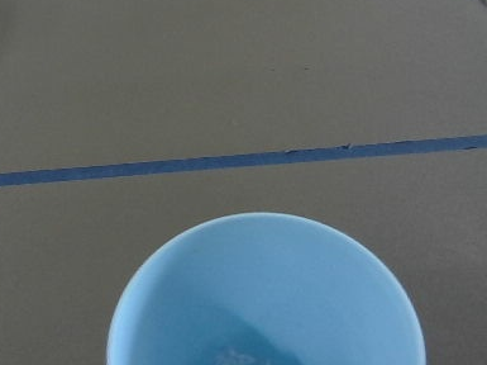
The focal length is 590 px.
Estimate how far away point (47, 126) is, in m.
0.352
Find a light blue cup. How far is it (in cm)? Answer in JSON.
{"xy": [281, 288], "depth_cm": 18.3}
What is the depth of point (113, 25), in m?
0.440
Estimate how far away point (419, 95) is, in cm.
35.2
